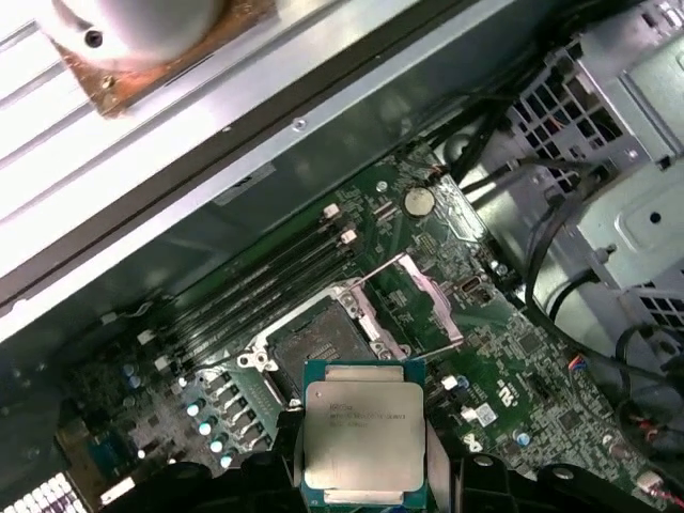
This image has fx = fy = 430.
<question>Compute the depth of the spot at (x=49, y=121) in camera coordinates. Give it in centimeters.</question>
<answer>Looks like 32.0 cm.</answer>
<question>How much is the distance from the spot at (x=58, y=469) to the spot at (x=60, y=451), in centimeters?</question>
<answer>About 1.1 cm.</answer>
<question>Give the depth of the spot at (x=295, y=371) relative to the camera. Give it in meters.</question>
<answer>0.285 m, roughly.</answer>
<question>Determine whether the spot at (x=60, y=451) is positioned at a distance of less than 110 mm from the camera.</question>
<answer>nope</answer>
